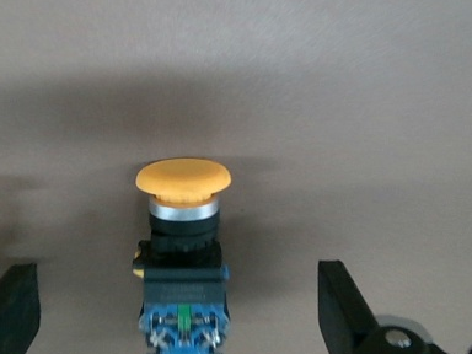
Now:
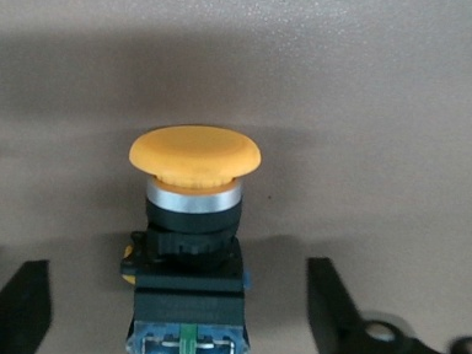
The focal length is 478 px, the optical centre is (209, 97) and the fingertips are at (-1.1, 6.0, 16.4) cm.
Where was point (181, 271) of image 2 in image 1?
[176, 265]
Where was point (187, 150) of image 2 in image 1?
[177, 176]
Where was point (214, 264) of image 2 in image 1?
[201, 259]
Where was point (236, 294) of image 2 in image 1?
[217, 280]
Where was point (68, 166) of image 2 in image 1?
[89, 193]
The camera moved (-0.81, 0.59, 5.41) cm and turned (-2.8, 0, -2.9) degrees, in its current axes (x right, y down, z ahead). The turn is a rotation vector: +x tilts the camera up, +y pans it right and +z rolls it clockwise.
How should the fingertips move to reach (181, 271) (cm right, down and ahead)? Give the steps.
In image 1: (176, 265)
Lens distortion: small
Without the rotation = (176, 265) rotated by (2.8, 0, 2.9) degrees = (169, 237)
Disparity in y = 237 - 271 = -34 px
Pixels from centre = 237 - 97 = 140 px
Depth = (focal length * move down - pixels from centre * move ahead) / disparity = (478 * 0.59 - 140 * 5.41) / (-34) = (282.02 - 757.4) / (-34) = -475.38 / (-34) = 14.0 cm
Right of the camera = (x - centre x) * depth / focal length = (181 - 209) * 14.0 / 478 = -0.8 cm
Down from the camera = (y - centre y) * depth / focal length = (271 - 97) * 14.0 / 478 = 5.1 cm
Offset = (right, down, depth) - fingertips = (-0.8, 5.1, 14.0) - (-1.1, 6.0, 16.4) = (0.3, -0.9, -2.4) cm
Would closing now pinch that exact spot? maybe
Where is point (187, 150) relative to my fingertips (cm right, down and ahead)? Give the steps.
In image 1: (177, 176)
Lens distortion: small
Without the rotation = (177, 176) rotated by (2.8, 0, 2.9) degrees = (174, 150)
Disparity in x = 174 - 187 = -13 px
Pixels from centre = 174 - 209 = -35 px
Depth = (focal length * move right - pixels from centre * move ahead) / disparity = (478 * (-0.81) - (-35) * 5.41) / (-13) = (-387.18 - (-189.35)) / (-13) = -197.83 / (-13) = 15.2 cm
Right of the camera = (x - centre x) * depth / focal length = (187 - 209) * 15.2 / 478 = -0.7 cm
Down from the camera = (y - centre y) * depth / focal length = (150 - 97) * 15.2 / 478 = 1.7 cm
Offset = (right, down, depth) - fingertips = (-0.7, 1.7, 15.2) - (-1.1, 6.0, 16.4) = (0.4, -4.3, -1.2) cm
Would closing now pinch that exact spot? no
